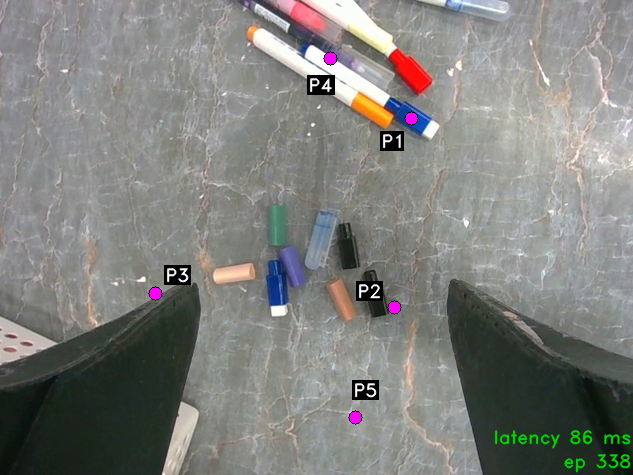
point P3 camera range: 34.9 cm
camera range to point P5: 33.0 cm
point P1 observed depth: 29.3 cm
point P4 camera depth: 29.8 cm
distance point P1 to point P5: 22.7 cm
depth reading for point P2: 31.8 cm
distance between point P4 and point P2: 18.4 cm
